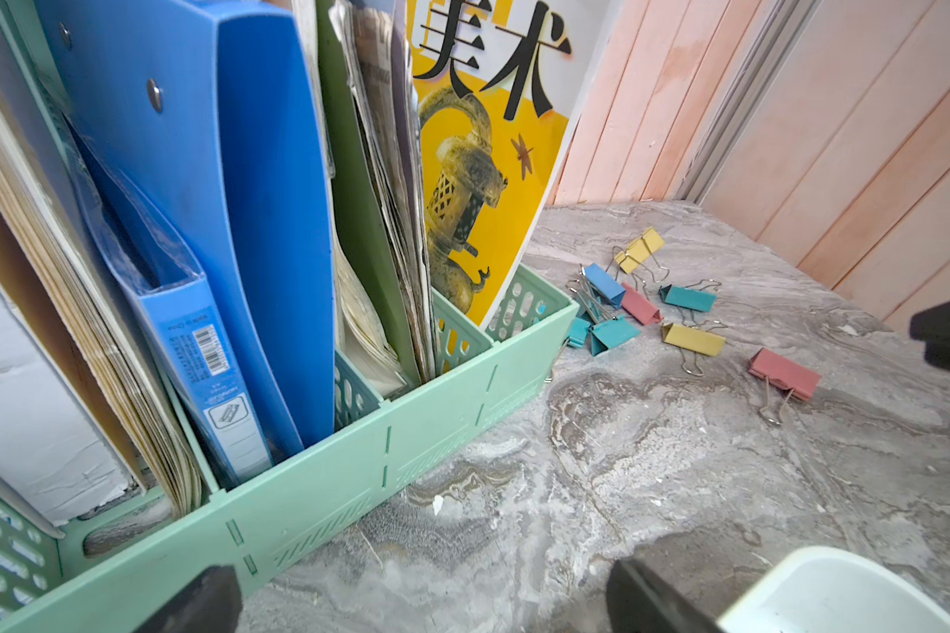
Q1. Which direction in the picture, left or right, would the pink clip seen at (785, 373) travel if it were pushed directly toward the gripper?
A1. left

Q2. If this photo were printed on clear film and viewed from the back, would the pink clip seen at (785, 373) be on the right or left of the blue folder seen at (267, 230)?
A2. left

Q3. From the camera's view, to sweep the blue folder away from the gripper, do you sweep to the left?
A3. yes

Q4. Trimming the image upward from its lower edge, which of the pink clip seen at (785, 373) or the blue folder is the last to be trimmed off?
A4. the blue folder

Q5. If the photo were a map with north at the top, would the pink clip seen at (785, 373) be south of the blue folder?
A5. yes

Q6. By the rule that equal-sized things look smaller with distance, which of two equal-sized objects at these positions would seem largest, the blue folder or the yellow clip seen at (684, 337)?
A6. the blue folder

